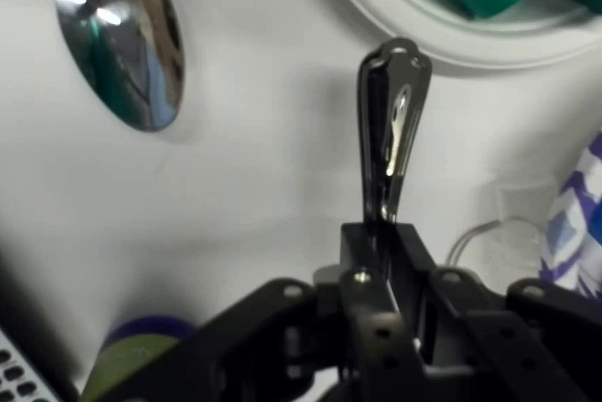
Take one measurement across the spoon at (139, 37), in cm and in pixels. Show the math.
Real span ≈ 3.4 cm
Edges: (72, 55), (178, 27)
Span in pixels = √((178 - 72)² + (55 - 27)²) = 110 px
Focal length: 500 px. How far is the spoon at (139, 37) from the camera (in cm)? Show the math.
Depth = focal length × real span / span in pixels = 500 × 3.4 / 110 = 15.5 cm
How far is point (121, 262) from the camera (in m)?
0.212
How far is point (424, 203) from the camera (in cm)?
21.3
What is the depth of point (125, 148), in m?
0.192
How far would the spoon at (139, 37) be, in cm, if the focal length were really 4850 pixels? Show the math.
Depth = focal length × real span / span in pixels = 4850 × 3.4 / 110 = 149.9 cm
